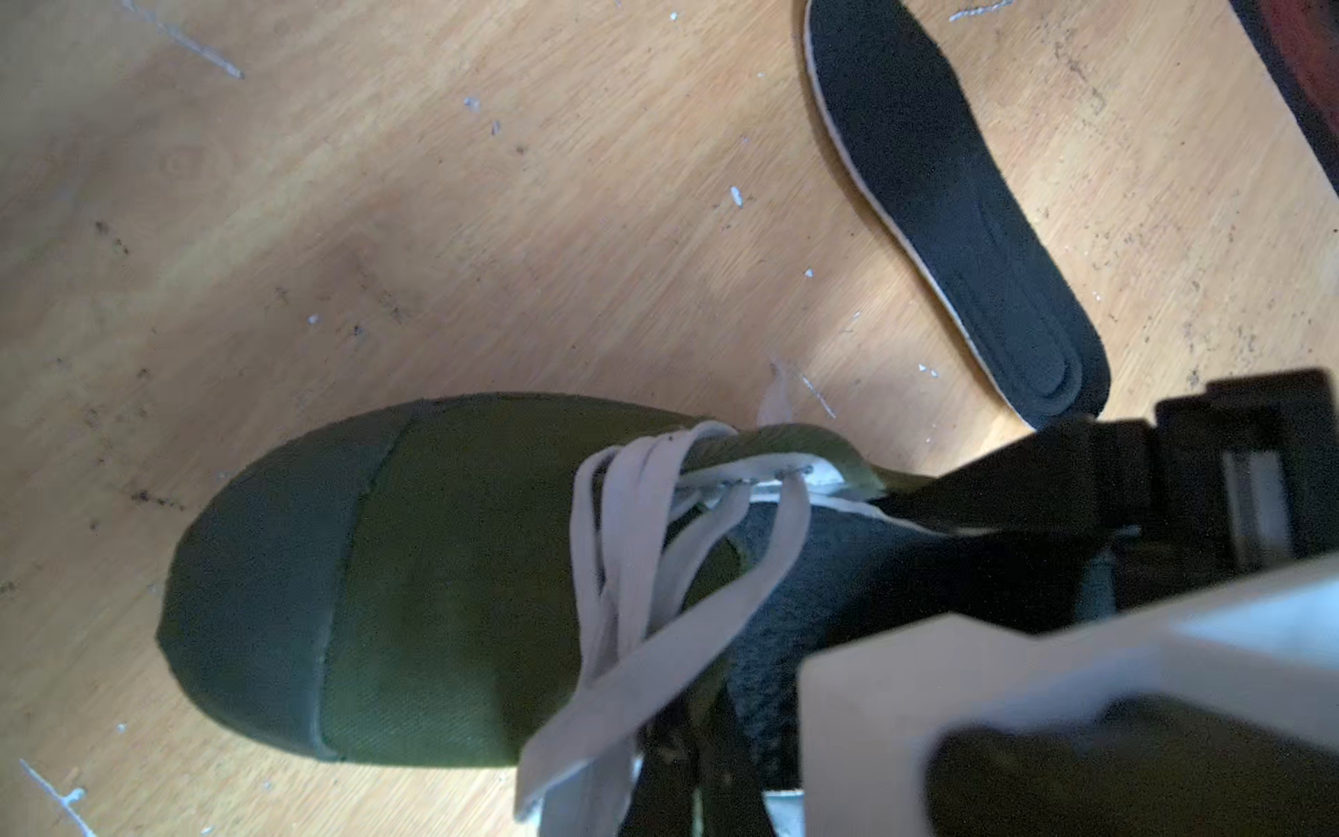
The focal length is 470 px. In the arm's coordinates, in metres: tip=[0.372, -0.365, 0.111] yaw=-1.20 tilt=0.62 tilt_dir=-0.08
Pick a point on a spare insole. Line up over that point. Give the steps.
Spare insole: pixel (943, 204)
Going straight down, the gripper lands at: (611, 580)
Error right in the image ≈ 0.160 m
Error up in the image ≈ 0.163 m
Image right, in the arm's axes = (cos(yaw), sin(yaw)) = (cos(-1.20), sin(-1.20)) = (0.362, -0.932)
Image up, in the arm's axes = (-sin(yaw), cos(yaw)) = (0.932, 0.362)
Move = error right × image right + error up × image up = 0.160 × (0.362, -0.932) + 0.163 × (0.932, 0.362) = (0.210, -0.090) m
Target = tip + move = (0.372, -0.365) + (0.210, -0.090) = (0.582, -0.455) m
Length of the move = √(0.210² + (-0.090)²) = 0.228 m
Already lined up (within 0.02 m)? 0.228 ≥ 0.02, so no
